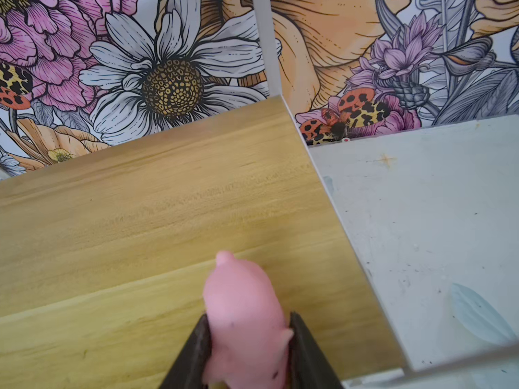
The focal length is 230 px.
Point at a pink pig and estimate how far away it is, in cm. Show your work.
Pixel: (250, 333)
Edges: (208, 320), (285, 320)
Size in pixels = 285 - 208 = 77 px
True size ≈ 2.8 cm
Depth = focal length × true size / size in pixels = 230 × 2.8 / 77 = 8.4 cm
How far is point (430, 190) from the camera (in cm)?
30.5
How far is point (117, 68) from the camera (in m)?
0.33
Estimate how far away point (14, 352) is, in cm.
12.3
